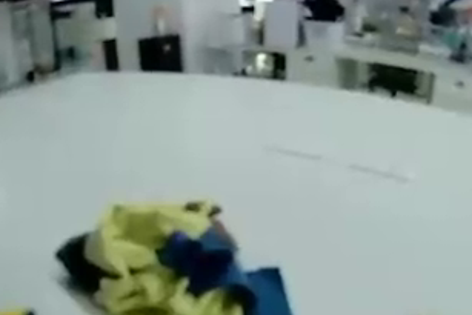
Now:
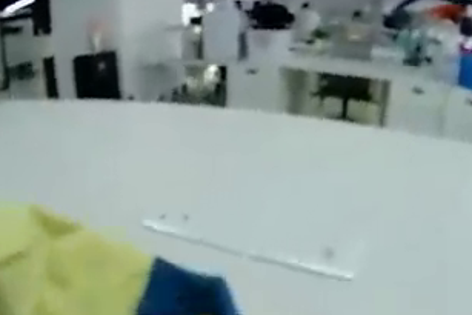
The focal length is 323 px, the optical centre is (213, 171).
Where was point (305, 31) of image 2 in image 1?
[355, 24]
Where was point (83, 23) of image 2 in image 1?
[147, 8]
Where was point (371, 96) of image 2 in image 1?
[417, 88]
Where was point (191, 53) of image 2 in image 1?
[252, 39]
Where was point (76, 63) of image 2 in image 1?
[140, 45]
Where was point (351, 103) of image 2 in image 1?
[398, 94]
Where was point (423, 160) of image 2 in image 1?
[458, 127]
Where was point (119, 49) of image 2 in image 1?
[182, 34]
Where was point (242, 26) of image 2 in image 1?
[299, 16]
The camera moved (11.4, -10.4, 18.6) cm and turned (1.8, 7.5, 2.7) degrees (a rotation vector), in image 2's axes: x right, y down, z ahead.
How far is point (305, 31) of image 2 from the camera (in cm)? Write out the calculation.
Same point in image 1: (355, 24)
Lens distortion: too large to triangulate
Depth by eye ≈ 456.6 cm
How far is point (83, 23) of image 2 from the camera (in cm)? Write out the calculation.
Same point in image 1: (147, 8)
Lens distortion: too large to triangulate
Depth by eye ≈ 258.9 cm
